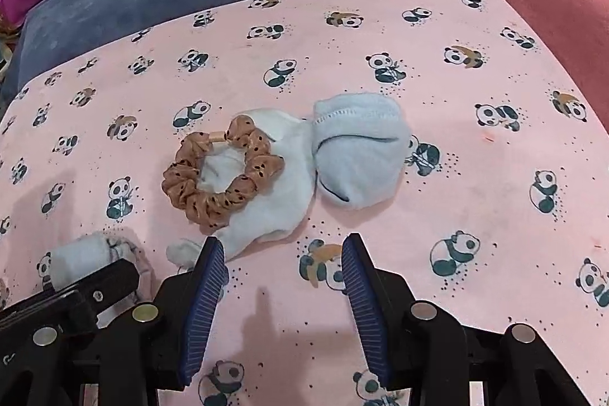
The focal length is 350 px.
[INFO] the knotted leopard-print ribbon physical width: 6.9cm.
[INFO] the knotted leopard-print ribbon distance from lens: 18.9cm.
